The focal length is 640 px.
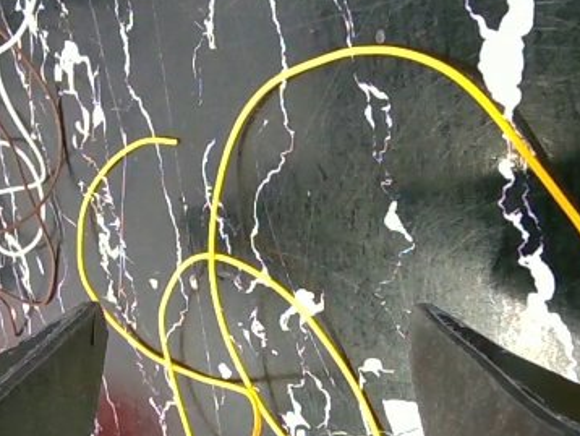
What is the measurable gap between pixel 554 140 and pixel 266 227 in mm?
96

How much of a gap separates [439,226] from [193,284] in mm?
110

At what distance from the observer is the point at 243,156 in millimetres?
210

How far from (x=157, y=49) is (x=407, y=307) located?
12.8 centimetres

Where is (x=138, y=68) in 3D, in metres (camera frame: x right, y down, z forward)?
(-0.057, -0.056, 0.238)

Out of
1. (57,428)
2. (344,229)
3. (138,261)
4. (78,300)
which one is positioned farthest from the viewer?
(78,300)

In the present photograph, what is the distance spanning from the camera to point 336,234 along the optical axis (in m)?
0.191

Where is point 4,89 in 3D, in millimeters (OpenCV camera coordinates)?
(-145, -65, 316)

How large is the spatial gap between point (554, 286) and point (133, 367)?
197mm

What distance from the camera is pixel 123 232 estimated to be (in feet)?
0.878

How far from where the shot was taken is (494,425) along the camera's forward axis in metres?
0.095

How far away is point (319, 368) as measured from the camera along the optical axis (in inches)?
8.13

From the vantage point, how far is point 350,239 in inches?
7.37

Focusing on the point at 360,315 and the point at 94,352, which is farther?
the point at 360,315

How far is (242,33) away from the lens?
0.654ft

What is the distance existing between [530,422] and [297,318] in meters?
0.129

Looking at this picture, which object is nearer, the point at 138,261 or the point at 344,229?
the point at 344,229

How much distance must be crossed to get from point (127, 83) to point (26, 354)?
158mm

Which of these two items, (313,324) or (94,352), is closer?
(94,352)

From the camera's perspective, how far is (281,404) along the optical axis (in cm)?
22.4

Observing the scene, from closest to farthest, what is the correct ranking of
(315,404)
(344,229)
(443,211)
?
1. (443,211)
2. (344,229)
3. (315,404)

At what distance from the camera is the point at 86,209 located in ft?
0.933

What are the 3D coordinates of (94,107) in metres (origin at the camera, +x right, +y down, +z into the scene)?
(-0.082, -0.046, 0.263)
